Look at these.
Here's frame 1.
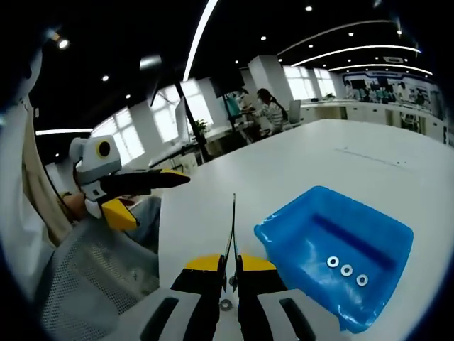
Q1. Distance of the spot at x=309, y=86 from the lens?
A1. Maybe 4.36 m.

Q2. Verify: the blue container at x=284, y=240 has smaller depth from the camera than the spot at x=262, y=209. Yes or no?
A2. Yes

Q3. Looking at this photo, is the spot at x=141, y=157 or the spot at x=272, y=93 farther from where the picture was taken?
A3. It's the spot at x=141, y=157.

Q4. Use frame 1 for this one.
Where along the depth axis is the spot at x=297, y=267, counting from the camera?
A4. The camera is 0.11 m from the spot at x=297, y=267.

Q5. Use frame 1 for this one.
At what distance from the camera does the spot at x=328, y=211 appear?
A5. The camera is 0.18 m from the spot at x=328, y=211.

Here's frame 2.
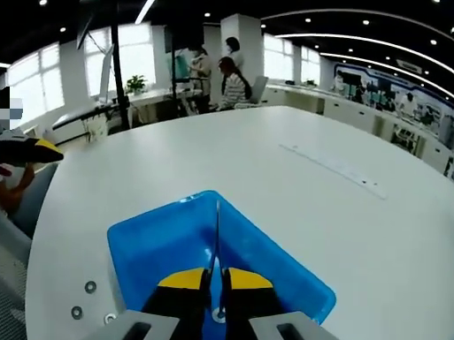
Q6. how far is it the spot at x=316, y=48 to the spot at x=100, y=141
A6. They're about 7.16 m apart.

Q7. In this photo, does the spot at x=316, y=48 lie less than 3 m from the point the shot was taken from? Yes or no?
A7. No

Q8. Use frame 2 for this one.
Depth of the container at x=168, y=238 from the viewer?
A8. That's 0.19 m.

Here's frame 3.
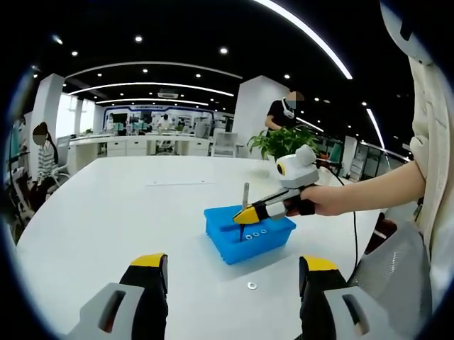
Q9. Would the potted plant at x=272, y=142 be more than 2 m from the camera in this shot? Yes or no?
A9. No

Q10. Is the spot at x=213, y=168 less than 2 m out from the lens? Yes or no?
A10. Yes

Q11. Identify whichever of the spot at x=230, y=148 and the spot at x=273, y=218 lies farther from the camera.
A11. The spot at x=230, y=148 is more distant.

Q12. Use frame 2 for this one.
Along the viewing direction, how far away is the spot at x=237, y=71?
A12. 1.86 m from the camera.

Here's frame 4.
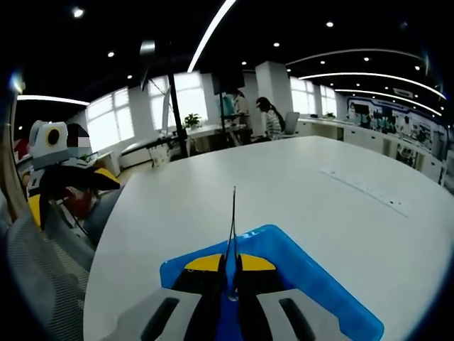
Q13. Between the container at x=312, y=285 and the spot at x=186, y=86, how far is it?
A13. I get 4.61 m.

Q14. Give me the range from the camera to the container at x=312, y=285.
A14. It's about 0.09 m away.

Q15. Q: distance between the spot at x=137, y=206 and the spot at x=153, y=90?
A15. 4.31 m or so.

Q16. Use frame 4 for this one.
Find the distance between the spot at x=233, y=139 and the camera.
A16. Somewhere near 2.27 m.

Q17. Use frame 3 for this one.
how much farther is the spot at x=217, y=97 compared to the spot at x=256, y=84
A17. 1.85 m farther.

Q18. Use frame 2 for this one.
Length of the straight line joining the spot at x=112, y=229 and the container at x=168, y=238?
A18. Roughly 0.06 m in a straight line.

